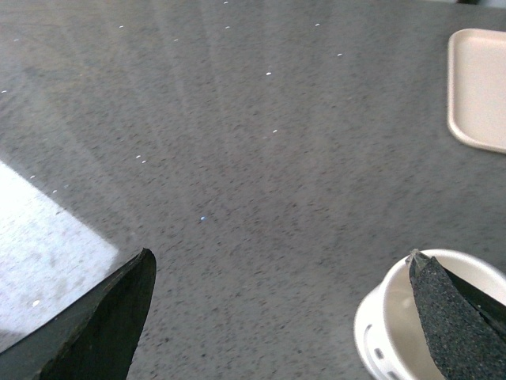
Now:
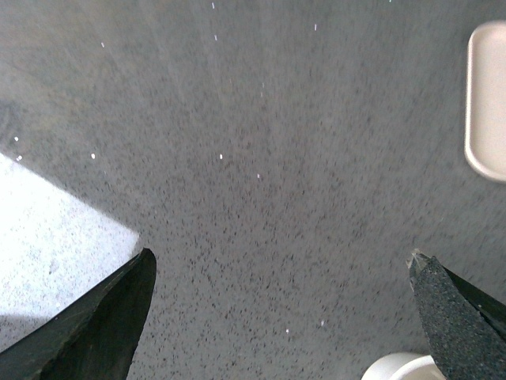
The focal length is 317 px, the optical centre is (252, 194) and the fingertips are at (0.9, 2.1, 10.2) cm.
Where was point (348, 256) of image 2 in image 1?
[346, 205]
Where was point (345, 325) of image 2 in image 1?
[344, 262]
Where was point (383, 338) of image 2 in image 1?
[379, 273]
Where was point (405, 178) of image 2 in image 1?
[397, 144]
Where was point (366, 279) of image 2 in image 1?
[363, 224]
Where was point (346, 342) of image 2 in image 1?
[345, 276]
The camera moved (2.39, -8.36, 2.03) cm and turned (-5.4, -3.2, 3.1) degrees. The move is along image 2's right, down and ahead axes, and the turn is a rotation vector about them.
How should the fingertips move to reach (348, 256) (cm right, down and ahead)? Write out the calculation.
Match in image 1: (346, 205)
Lens distortion: small
With the camera's turn undone = (346, 205) rotated by (5.4, 3.2, -3.1) degrees = (365, 169)
Parallax in y = 169 - 256 = -87 px
Pixels from centre = 169 - 194 = -25 px
Depth = (focal length * move down - pixels from centre * move ahead) / parallax = (317 * (-8.36) - (-25) * 2.03) / (-87) = (-2650.12 - (-50.75)) / (-87) = -2599.37 / (-87) = 29.9 cm
Right of the camera = (x - centre x) * depth / focal length = (348 - 252) * 29.9 / 317 = 9.1 cm
Down from the camera = (y - centre y) * depth / focal length = (256 - 194) * 29.9 / 317 = 5.8 cm
From the fingertips = (right, down, depth) - fingertips = (9.1, 5.8, 29.9) - (0.9, 2.1, 10.2) = (8.2, 3.7, 19.7) cm
Between the fingers? no
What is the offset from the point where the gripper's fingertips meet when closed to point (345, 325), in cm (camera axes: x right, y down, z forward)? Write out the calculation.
Match in image 1: (344, 262)
Lens distortion: small
With the camera's turn undone = (344, 262) rotated by (5.4, 3.2, -3.1) degrees = (365, 227)
Parallax in y = 227 - 325 = -98 px
Pixels from centre = 227 - 194 = 33 px
Depth = (focal length * move down - pixels from centre * move ahead) / parallax = (317 * (-8.36) - 33 * 2.03) / (-98) = (-2650.12 - 66.99) / (-98) = -2717.11 / (-98) = 27.7 cm
Right of the camera = (x - centre x) * depth / focal length = (345 - 252) * 27.7 / 317 = 8.1 cm
Down from the camera = (y - centre y) * depth / focal length = (325 - 194) * 27.7 / 317 = 11.4 cm
From the fingertips = (right, down, depth) - fingertips = (8.1, 11.4, 27.7) - (0.9, 2.1, 10.2) = (7.2, 9.3, 17.5) cm
Between the fingers? no
